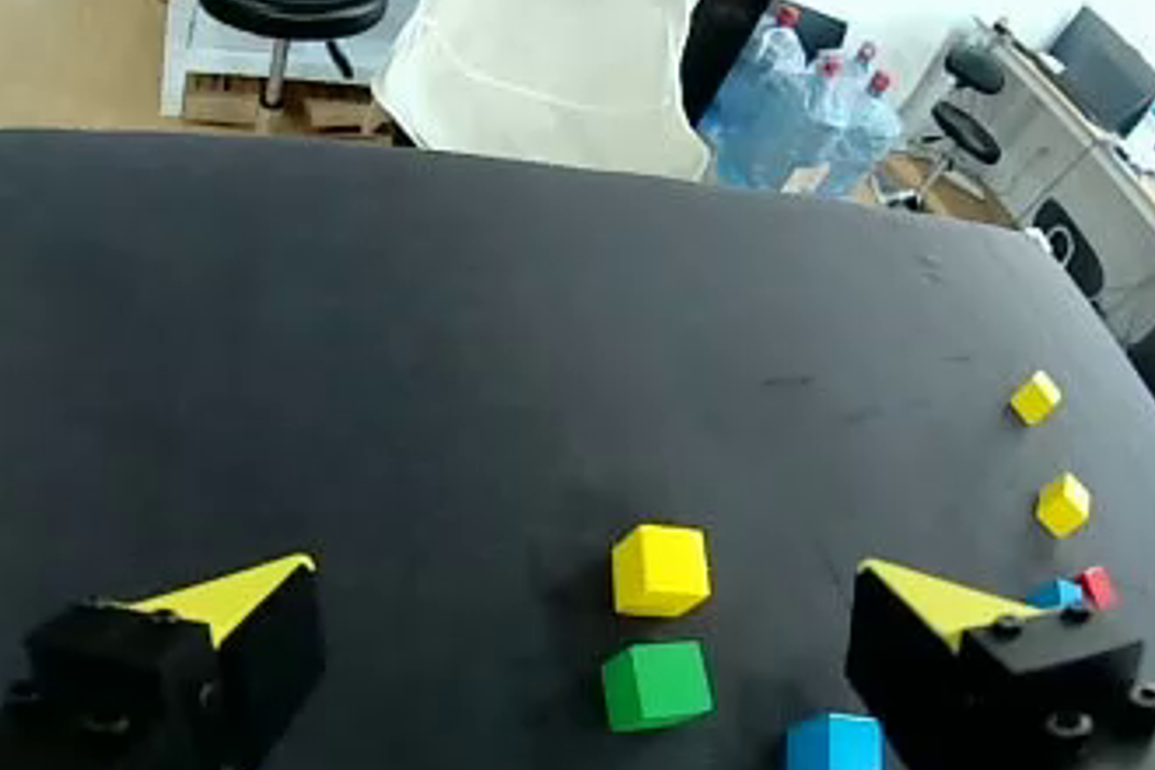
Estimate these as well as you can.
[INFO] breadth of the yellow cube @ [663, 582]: 38 millimetres
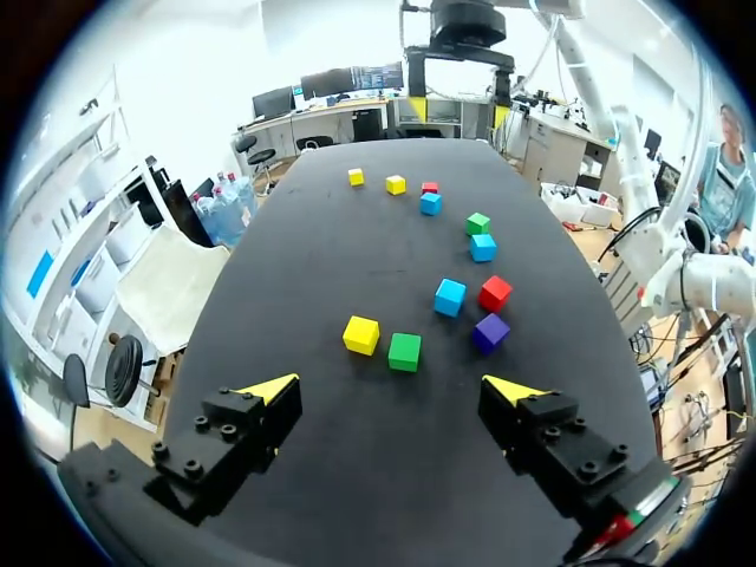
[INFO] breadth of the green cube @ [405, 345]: 30 millimetres
